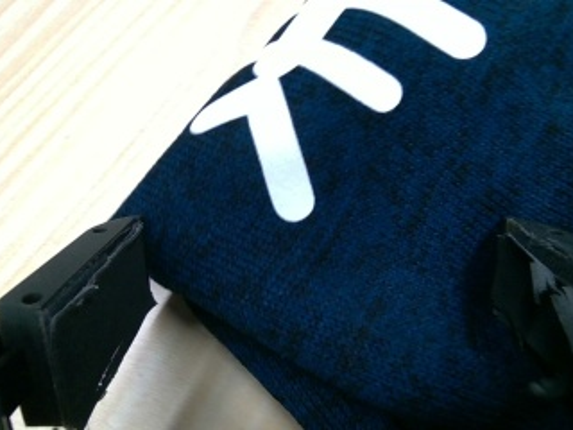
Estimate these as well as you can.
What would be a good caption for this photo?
A robot gripper reaches over dark blue fabric with a white print on a light wooden surface.
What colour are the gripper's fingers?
The gripper's fingers are black.
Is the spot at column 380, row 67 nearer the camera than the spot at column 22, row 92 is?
yes
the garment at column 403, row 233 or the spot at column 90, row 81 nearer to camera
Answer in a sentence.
The garment at column 403, row 233 is closer.
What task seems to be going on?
Handling or folding fabric
